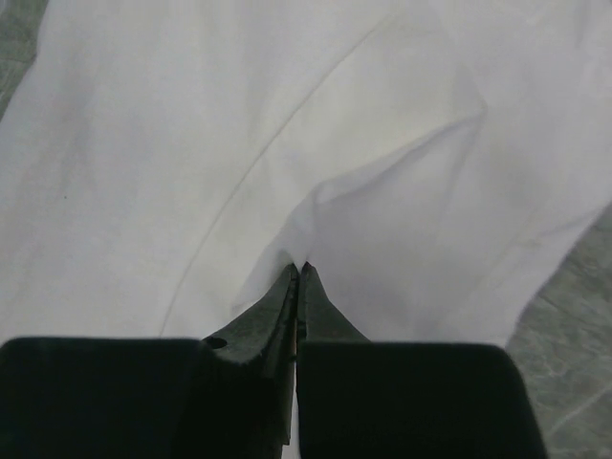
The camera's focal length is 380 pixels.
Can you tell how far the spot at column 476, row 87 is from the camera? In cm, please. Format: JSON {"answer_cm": 19.2}
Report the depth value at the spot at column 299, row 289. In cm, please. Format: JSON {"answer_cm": 11.8}
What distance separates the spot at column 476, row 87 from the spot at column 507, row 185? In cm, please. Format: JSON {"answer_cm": 5.3}
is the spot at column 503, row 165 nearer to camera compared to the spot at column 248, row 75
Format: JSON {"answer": false}
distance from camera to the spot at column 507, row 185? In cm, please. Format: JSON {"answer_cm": 19.6}
